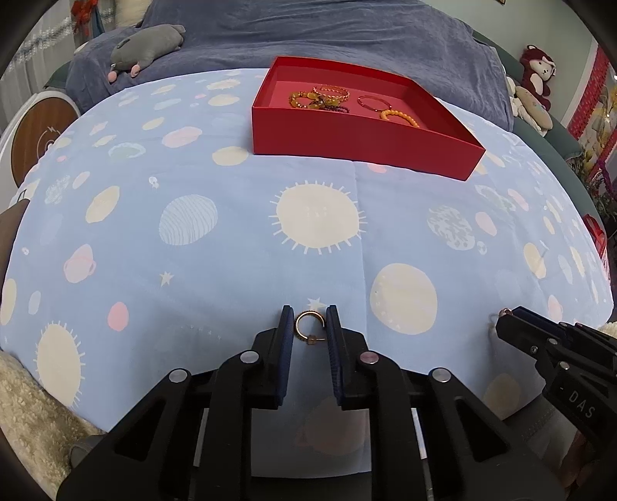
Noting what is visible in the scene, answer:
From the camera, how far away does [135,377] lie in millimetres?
92

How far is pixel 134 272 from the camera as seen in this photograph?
12.6 centimetres

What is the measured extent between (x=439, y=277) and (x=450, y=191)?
11.3 cm

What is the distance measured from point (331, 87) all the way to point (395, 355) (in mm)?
378

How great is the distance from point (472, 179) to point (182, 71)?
3.238ft

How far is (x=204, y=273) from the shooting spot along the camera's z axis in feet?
0.440

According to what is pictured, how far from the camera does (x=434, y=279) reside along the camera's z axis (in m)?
0.150

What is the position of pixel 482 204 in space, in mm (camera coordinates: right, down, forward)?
(194, -52, 209)

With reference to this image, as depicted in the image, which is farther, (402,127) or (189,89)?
(189,89)

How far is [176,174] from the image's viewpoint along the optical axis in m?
0.179

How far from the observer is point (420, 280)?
148 millimetres

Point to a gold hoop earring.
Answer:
(304, 326)

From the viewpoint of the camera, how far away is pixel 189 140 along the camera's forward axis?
21.0 cm

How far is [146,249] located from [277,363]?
124 millimetres

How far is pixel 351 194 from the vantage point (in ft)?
0.607

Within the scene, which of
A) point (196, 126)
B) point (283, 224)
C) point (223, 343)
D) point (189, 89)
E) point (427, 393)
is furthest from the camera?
point (189, 89)

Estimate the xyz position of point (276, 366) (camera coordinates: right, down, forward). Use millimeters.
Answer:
(-11, 40, 75)

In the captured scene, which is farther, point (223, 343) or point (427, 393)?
point (223, 343)
